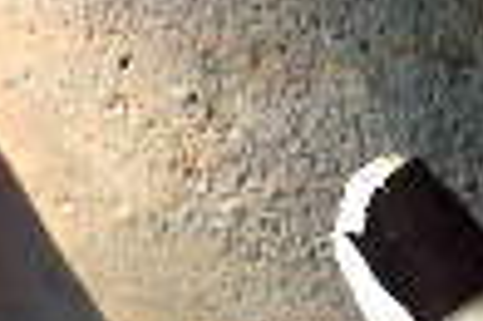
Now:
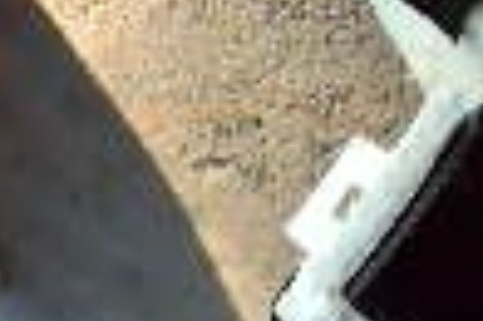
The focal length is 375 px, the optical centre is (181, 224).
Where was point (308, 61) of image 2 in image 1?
[264, 299]
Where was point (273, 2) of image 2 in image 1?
[229, 239]
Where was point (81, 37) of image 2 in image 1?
[57, 227]
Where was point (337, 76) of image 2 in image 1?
[294, 317]
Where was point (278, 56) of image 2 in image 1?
[234, 289]
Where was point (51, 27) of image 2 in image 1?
[31, 209]
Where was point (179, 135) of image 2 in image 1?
out of view
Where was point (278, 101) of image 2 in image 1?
out of view
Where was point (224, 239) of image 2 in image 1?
out of view
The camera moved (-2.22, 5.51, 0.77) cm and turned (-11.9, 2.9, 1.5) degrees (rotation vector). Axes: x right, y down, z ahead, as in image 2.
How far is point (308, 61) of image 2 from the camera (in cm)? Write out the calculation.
Match in image 1: (264, 299)
Lens distortion: too large to triangulate
Estimated depth: about 12.1 cm
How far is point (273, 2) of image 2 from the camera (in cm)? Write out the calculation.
Match in image 1: (229, 239)
Lens distortion: too large to triangulate
Estimated depth: about 11.6 cm
